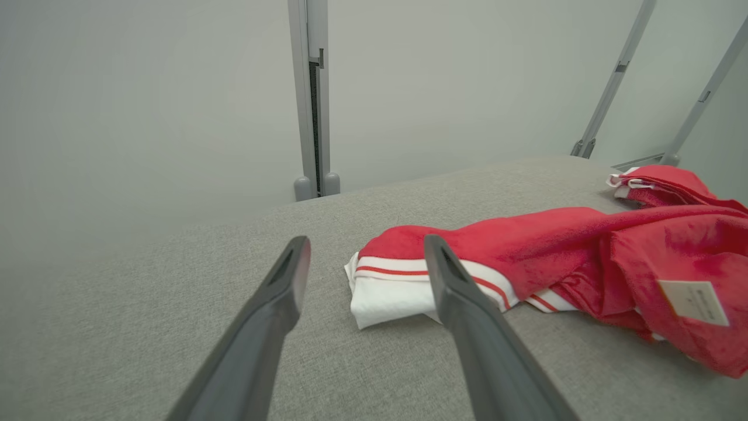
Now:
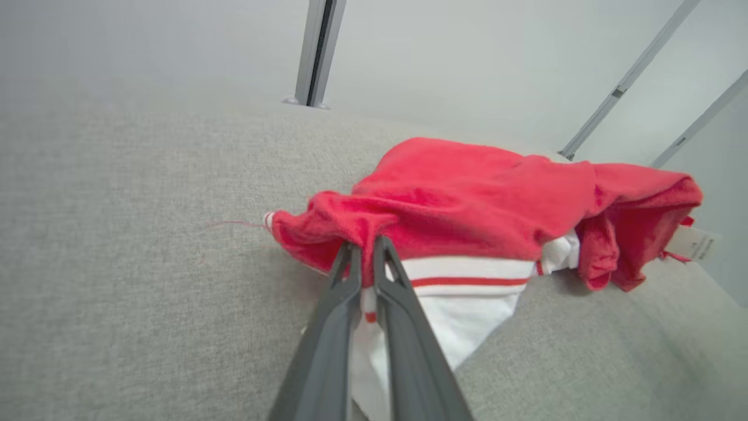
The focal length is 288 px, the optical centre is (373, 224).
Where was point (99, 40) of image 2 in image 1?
[124, 180]
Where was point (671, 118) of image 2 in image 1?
[687, 72]
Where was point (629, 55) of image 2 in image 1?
[621, 29]
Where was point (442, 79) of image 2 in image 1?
[438, 114]
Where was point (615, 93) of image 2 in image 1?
[618, 69]
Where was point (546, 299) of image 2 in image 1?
[612, 373]
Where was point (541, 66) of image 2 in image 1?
[533, 70]
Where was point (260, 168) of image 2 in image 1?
hidden
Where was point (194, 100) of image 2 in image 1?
[214, 239]
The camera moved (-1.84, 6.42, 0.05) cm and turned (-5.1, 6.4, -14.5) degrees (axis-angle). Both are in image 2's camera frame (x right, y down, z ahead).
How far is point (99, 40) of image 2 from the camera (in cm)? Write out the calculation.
In image 1: (124, 180)
Lens distortion: too large to triangulate
Estimated depth ≈ 45.5 cm
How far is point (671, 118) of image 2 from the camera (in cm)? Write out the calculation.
In image 1: (687, 72)
Lens distortion: too large to triangulate
Estimated depth ≈ 116.0 cm
